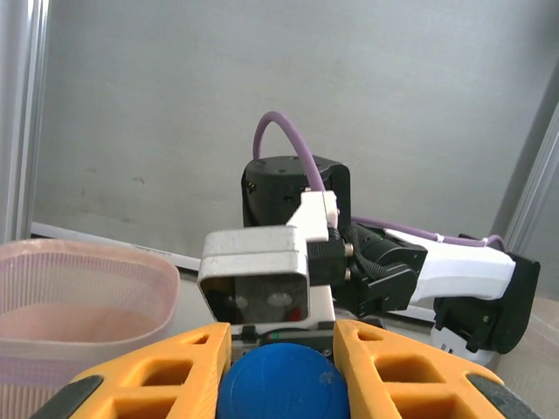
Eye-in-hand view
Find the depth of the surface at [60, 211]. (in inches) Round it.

31

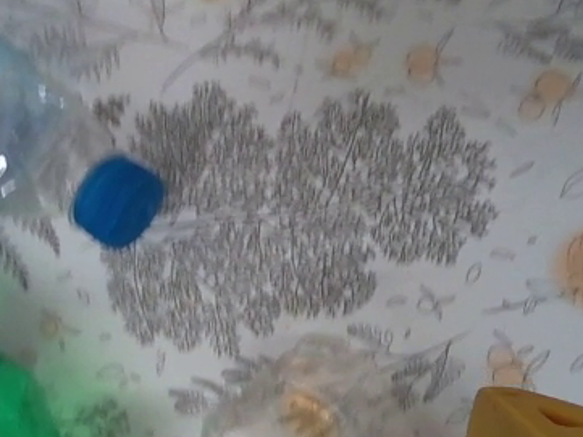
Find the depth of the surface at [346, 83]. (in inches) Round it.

10

